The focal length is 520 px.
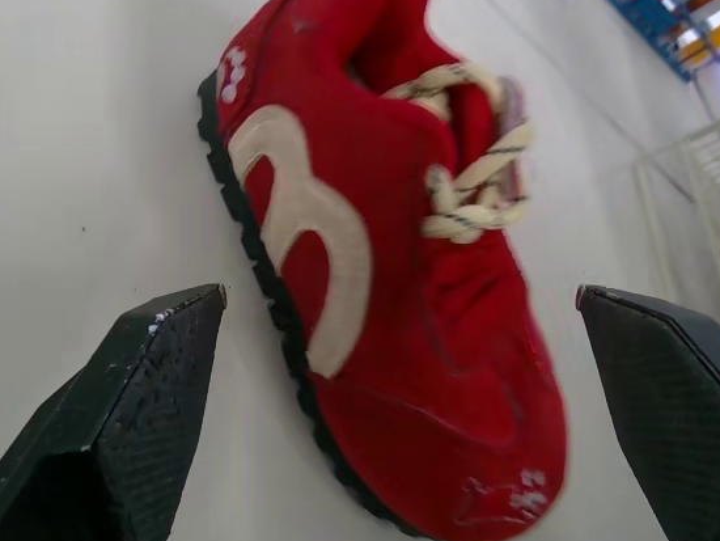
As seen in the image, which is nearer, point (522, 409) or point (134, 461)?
point (134, 461)

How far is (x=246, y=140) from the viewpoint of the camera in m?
0.14

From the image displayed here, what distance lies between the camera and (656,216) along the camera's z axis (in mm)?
374

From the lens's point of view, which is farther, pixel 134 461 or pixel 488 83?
pixel 488 83

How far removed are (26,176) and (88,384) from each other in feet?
0.24

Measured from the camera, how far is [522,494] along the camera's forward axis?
0.13 meters

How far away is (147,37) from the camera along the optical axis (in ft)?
0.48

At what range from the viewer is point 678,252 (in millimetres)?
375

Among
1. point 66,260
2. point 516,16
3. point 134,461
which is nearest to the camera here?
point 134,461

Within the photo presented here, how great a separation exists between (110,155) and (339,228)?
0.06 m

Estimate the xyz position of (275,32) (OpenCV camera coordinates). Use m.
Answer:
(-0.021, -0.061, 0.131)

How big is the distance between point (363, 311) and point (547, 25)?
0.35 metres

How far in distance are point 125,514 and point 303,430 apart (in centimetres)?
7.3

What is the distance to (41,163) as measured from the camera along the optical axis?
115 millimetres

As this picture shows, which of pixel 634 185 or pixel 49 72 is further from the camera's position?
pixel 634 185

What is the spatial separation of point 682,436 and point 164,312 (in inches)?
2.93

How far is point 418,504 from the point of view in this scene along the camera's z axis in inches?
5.10

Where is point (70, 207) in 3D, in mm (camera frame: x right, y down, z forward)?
(-66, -14, 116)

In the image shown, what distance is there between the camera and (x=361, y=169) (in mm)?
118

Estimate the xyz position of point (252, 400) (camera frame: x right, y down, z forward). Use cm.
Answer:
(-2.6, 3.1, 12.6)

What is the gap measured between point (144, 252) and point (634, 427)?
10.8cm

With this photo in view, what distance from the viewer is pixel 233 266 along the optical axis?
0.448ft

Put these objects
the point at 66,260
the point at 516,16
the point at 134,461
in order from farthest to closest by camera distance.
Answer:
1. the point at 516,16
2. the point at 66,260
3. the point at 134,461
